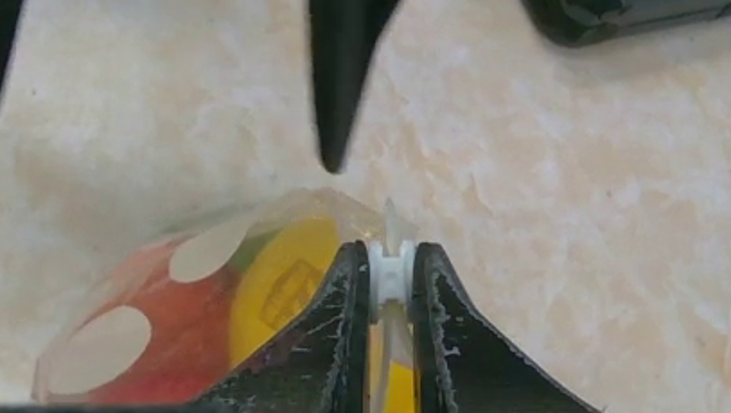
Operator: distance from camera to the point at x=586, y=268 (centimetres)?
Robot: About 43.9cm
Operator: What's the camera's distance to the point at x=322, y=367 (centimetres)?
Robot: About 9.0cm
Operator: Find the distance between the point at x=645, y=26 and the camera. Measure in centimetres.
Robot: About 51.1cm
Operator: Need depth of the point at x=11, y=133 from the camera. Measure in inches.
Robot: About 14.4in
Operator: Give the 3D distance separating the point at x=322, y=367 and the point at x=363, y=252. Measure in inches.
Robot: About 2.0in
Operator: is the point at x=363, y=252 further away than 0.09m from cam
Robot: Yes
